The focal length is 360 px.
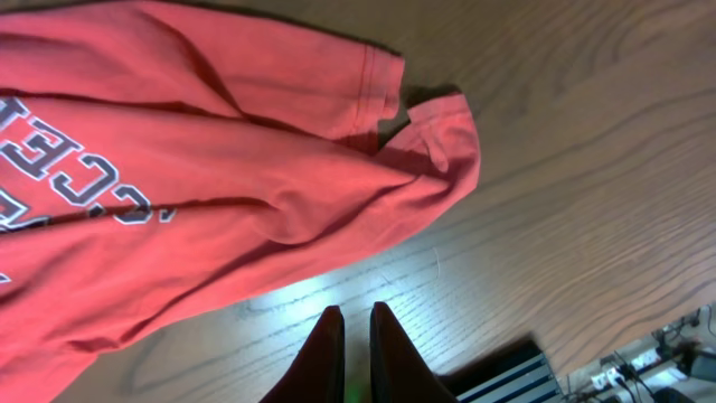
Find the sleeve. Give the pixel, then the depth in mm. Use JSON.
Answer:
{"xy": [436, 140], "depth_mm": 301}

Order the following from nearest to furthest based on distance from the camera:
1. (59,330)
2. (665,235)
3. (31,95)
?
(31,95) → (59,330) → (665,235)

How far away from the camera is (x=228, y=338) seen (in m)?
0.334

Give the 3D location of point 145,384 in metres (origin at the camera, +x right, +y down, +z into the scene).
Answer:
(-0.197, 0.174, 0.339)

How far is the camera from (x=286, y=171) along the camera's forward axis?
0.967 feet

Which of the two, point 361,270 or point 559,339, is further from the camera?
point 559,339

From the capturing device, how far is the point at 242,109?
28.7 centimetres

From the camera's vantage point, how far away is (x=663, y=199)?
1.094ft

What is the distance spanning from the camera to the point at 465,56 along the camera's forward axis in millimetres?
289

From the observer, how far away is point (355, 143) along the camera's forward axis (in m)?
0.300

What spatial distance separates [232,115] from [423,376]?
0.888ft

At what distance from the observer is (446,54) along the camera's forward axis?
28.7 cm

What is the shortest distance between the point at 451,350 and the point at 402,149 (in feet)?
0.675

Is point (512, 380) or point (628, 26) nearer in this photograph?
point (628, 26)

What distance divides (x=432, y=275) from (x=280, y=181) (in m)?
0.162

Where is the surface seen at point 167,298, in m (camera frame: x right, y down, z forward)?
(-0.165, 0.086, 0.317)

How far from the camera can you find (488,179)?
31.6cm

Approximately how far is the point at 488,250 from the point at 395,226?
9.3 centimetres
